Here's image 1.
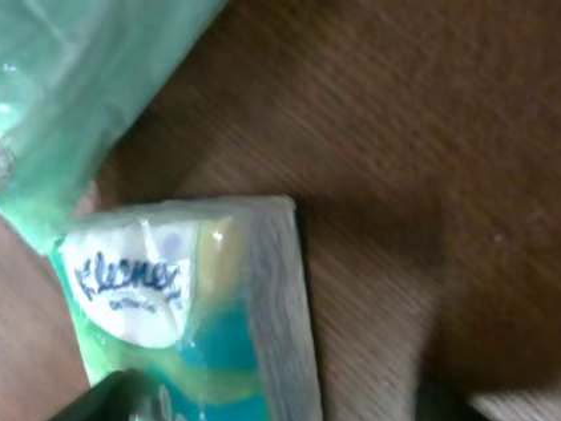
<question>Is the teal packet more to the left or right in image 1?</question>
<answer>left</answer>
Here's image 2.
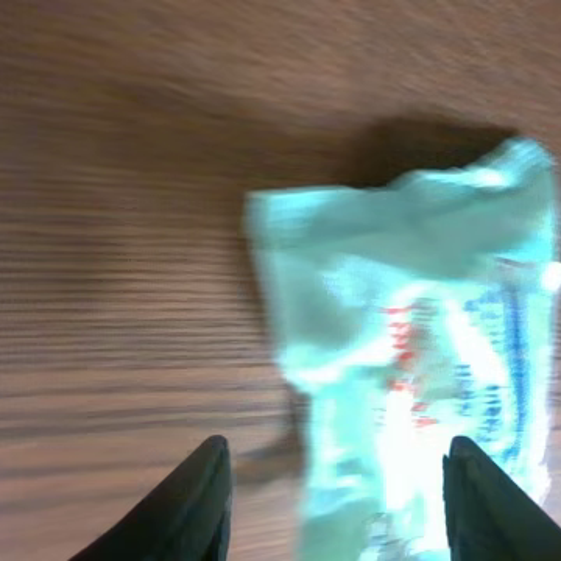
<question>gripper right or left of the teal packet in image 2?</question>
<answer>left</answer>
